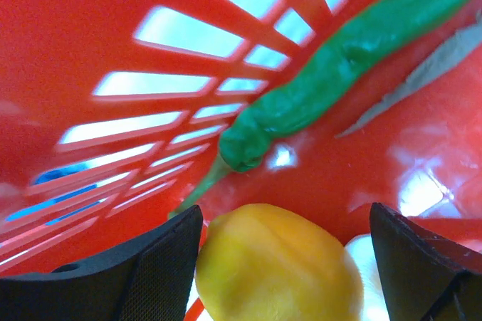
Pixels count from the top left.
- A puck slides from the green chili pepper located at (322, 78) horizontally toward the left border of the image. Will it go over the image's central vertical line?
- yes
- For someone being photographed and looking back at this camera, is the green chili pepper located at (322, 78) on their left or right?
- left
